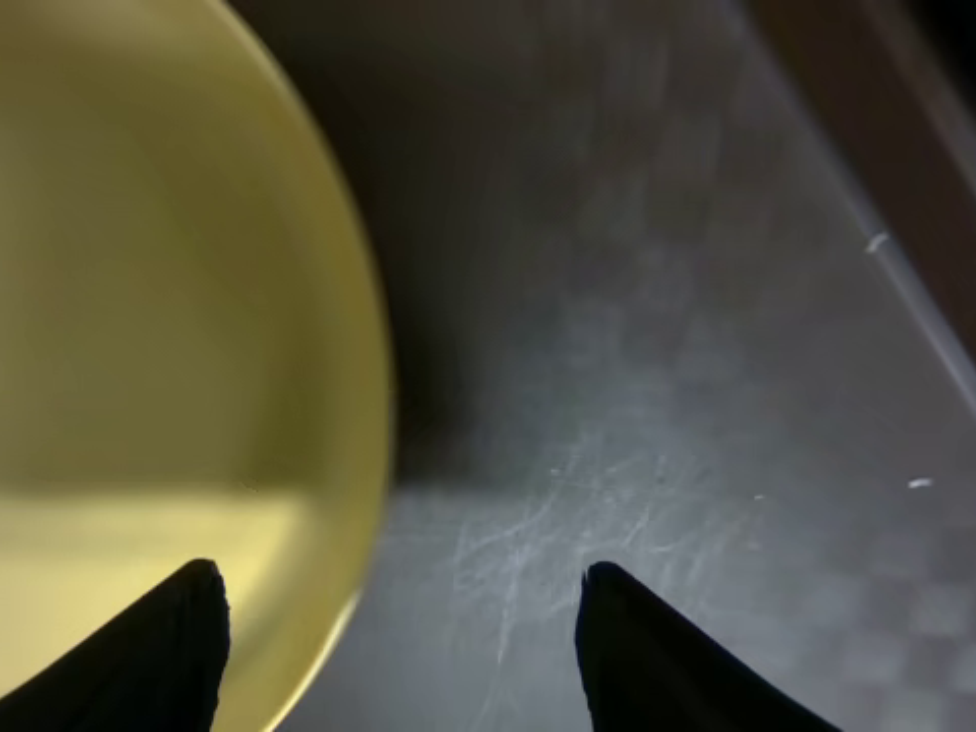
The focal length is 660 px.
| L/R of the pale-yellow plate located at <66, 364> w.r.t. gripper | left |
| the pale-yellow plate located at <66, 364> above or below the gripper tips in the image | above |
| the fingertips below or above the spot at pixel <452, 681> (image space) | above |
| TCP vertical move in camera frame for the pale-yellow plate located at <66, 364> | up |
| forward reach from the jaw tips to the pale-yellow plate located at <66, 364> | 4 centimeters |
